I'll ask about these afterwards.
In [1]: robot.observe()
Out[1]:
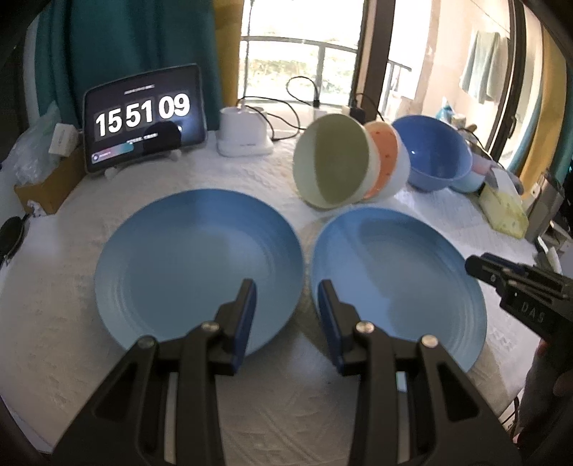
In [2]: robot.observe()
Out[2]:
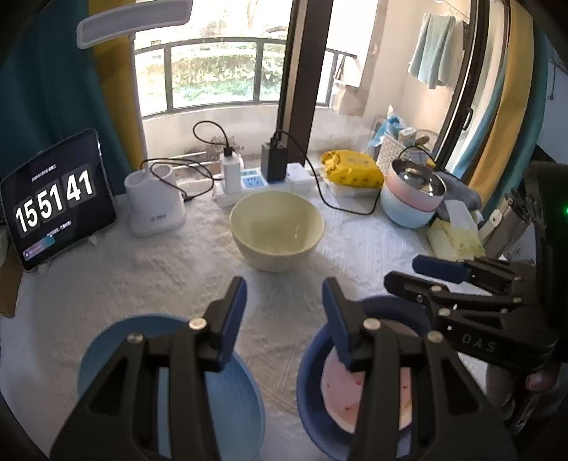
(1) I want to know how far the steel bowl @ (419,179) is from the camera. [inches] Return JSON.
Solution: {"value_in": 14.0}
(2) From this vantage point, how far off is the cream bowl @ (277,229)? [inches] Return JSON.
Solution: {"value_in": 13.1}
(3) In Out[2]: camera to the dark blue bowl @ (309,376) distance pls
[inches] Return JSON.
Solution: {"value_in": 5.5}
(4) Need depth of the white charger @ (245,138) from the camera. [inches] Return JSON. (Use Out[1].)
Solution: {"value_in": 14.7}
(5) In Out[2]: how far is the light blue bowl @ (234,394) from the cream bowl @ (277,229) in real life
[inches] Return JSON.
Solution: {"value_in": 9.3}
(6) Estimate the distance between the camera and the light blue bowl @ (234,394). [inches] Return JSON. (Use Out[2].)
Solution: {"value_in": 6.5}
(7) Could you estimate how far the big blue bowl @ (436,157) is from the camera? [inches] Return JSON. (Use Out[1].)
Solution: {"value_in": 13.6}
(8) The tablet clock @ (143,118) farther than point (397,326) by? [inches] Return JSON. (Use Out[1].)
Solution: {"value_in": 5.4}
